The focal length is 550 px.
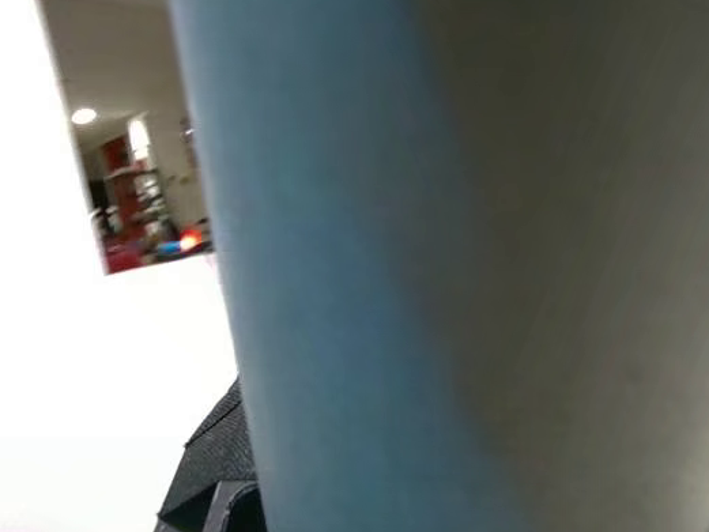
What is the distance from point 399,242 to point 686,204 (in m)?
0.022

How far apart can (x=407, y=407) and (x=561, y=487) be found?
0.017m

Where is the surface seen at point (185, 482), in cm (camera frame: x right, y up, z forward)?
(-2.0, -2.6, 6.7)

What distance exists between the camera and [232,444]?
0.070 metres

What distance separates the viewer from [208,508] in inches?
2.56

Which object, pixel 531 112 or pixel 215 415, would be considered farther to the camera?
pixel 215 415

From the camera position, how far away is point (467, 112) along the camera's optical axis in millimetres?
38

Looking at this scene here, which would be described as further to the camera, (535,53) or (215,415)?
(215,415)

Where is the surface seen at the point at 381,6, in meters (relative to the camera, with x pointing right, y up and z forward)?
(0.002, 0.018, 0.037)

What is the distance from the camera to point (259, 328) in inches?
2.12

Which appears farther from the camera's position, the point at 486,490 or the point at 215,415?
the point at 215,415

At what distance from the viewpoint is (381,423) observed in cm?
5.1

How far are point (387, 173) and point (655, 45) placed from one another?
0.021 m

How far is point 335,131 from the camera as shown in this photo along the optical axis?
0.136ft

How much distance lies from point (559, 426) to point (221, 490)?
4.0 cm

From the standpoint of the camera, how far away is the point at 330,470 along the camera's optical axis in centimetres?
5.6

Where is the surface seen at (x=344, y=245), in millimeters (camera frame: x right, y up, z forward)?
(-1, 2, 45)

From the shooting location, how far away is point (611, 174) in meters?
0.039

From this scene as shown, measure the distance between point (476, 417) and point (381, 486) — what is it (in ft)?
0.043

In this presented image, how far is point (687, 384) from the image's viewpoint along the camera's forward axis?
0.048m
